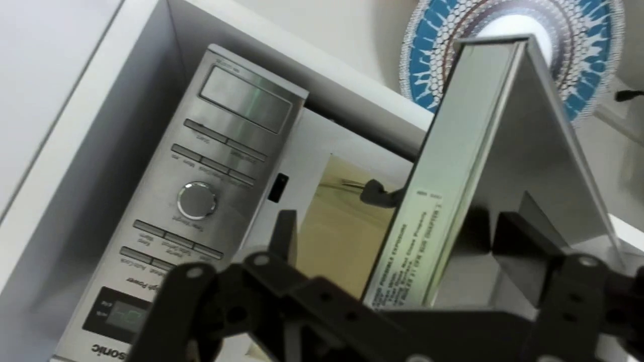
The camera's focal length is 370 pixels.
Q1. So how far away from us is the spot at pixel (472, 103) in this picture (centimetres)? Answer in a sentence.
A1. The camera is 14.6 cm from the spot at pixel (472, 103).

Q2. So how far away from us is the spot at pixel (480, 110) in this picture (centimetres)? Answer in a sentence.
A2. The camera is 14.4 cm from the spot at pixel (480, 110).

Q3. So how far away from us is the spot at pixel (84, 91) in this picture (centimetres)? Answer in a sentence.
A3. The camera is 26.0 cm from the spot at pixel (84, 91).

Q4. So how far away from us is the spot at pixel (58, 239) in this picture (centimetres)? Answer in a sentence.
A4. The camera is 29.1 cm from the spot at pixel (58, 239).

